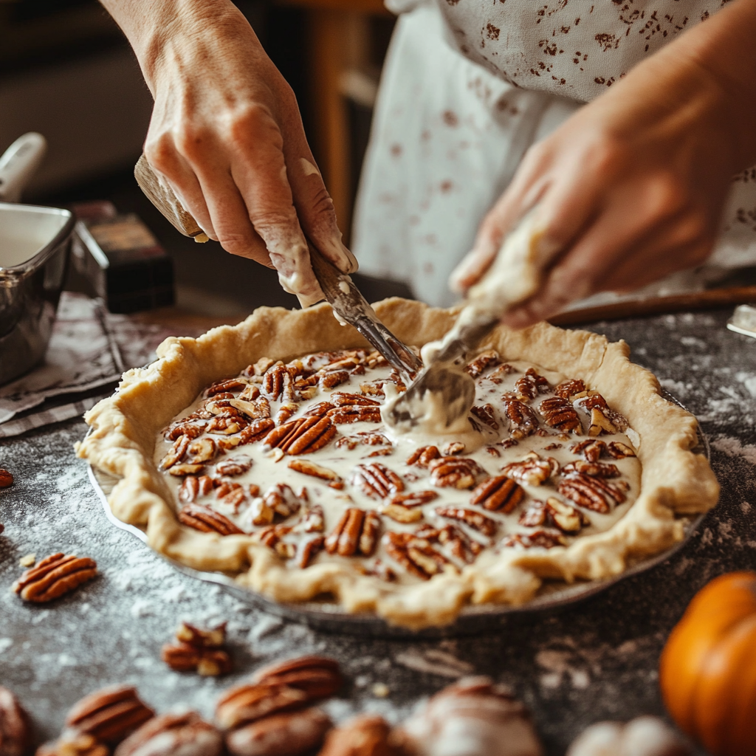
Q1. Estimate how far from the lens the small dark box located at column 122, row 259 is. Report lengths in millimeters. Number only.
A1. 687

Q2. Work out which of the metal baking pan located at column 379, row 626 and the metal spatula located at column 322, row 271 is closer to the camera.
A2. metal baking pan

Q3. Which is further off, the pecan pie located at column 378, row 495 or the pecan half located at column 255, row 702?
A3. pecan pie

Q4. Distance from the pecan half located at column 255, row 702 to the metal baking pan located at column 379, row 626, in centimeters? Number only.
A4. 5.3

